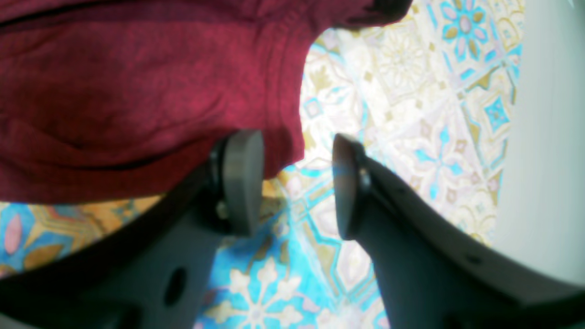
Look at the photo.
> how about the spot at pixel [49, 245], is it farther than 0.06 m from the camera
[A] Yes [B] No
[A] Yes
